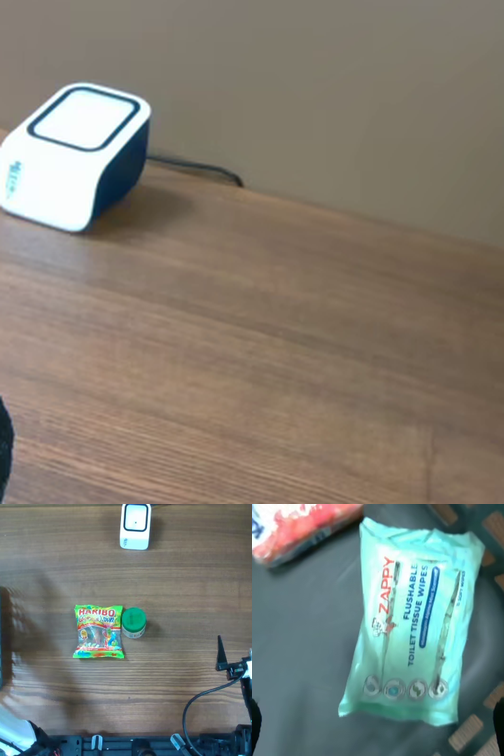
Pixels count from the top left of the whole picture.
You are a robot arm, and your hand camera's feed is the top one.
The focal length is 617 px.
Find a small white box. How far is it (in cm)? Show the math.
Pixel: (72, 154)
Edge pixels: (9, 134), (139, 176)
Size in the image = sqrt((139 - 9)**2 + (176 - 134)**2) = 137 px
Real size ~ 11.1 cm
Distance from the camera = focal length * real size / size in the image = 617 * 11.1 / 137 = 50.0 cm
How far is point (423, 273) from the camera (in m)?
0.562
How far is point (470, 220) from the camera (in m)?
0.634
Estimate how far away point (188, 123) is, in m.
0.635
